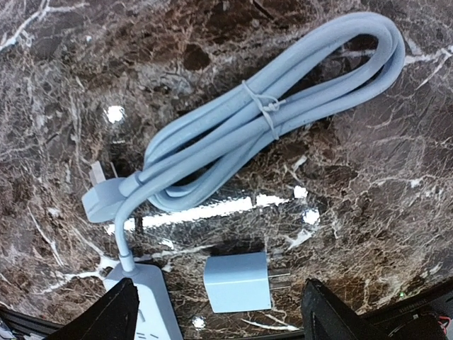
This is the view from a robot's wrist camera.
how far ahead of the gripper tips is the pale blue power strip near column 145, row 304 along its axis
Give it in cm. roughly 3.9 centimeters
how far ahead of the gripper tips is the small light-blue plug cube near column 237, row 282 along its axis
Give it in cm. roughly 3.6 centimeters
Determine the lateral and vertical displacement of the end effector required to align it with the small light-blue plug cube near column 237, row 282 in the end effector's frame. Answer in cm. 1.1 centimeters right and 3.8 centimeters down
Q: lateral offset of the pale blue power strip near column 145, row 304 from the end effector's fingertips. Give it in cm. 5.8 centimeters left
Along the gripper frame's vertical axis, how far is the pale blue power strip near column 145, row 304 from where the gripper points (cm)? 7.5 centimeters down
